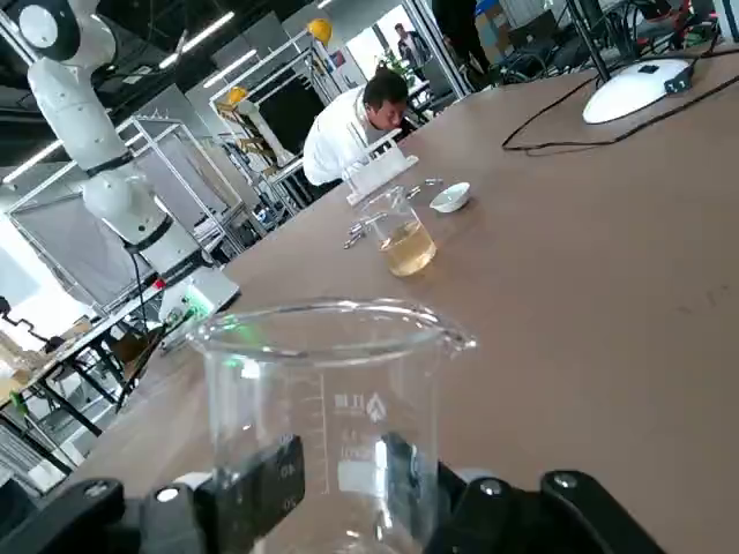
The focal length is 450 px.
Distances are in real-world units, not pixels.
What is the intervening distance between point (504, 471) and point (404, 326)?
15.7 centimetres

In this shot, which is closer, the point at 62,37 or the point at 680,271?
the point at 680,271

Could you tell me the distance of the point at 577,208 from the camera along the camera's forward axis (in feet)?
1.59

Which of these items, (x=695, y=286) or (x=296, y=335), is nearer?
(x=296, y=335)

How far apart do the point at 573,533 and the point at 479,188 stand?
66.6cm

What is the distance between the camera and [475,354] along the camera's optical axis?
0.38 meters

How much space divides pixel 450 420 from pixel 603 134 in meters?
0.48

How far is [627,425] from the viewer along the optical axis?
24.8 centimetres

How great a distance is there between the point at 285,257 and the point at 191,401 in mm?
538

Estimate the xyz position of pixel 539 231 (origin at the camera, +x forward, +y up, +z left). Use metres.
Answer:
(0.491, 0.052, -0.185)

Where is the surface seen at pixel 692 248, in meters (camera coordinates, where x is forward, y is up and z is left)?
(0.331, 0.023, -0.240)

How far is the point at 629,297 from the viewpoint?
0.33 m

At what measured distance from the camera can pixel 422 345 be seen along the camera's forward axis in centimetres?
12.0

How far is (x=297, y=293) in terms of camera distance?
838 mm

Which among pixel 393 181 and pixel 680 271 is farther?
pixel 393 181

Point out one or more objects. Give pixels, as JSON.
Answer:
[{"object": "person", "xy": [358, 115]}, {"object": "empty glass beaker", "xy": [329, 387]}]

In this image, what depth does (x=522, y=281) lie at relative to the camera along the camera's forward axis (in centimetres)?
43.1

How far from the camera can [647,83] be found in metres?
0.59
